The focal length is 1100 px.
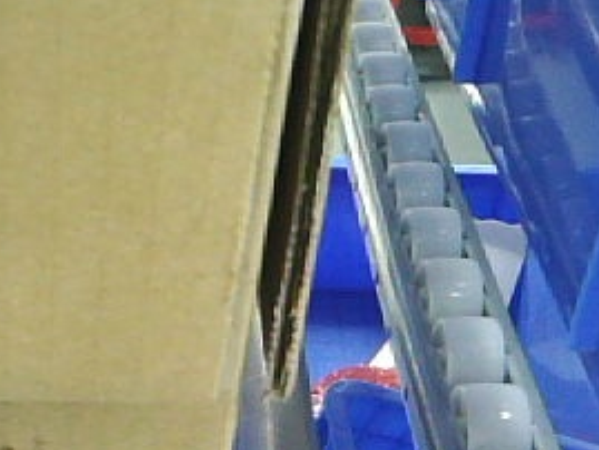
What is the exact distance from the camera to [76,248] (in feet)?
0.588

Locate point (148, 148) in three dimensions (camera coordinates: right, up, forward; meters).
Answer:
(-0.024, 0.012, 0.173)

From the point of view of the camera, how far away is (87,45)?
163 mm

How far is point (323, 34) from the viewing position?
17.4 centimetres

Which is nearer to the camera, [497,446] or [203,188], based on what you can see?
[203,188]

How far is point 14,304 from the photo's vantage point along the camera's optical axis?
0.183m

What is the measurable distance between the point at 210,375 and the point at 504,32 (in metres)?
0.359

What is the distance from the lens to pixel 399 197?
568mm

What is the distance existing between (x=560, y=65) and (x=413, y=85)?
17.1 cm

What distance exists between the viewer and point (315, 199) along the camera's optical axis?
0.634 feet

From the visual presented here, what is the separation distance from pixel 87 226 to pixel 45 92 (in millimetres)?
24

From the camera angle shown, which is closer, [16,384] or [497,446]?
[16,384]

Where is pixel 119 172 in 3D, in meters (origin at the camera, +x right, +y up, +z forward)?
(-0.029, 0.008, 0.174)

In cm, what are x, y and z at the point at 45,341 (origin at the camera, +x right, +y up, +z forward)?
(-4.4, -2.0, 18.8)

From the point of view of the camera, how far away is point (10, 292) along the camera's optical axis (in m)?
0.182

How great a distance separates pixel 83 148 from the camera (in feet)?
0.559

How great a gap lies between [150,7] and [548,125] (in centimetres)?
33.8

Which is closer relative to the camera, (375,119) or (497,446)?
(497,446)

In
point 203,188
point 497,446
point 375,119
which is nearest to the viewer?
point 203,188

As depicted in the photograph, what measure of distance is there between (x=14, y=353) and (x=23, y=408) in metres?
0.025

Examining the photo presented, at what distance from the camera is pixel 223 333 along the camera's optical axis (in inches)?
7.71

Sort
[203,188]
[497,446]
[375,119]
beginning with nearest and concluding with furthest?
[203,188] → [497,446] → [375,119]

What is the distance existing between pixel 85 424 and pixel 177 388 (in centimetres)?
2.6
